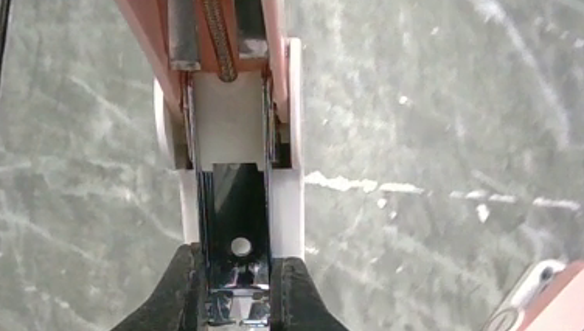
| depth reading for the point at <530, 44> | 404 mm |
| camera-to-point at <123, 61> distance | 332 mm |
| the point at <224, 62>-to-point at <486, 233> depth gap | 250 mm |
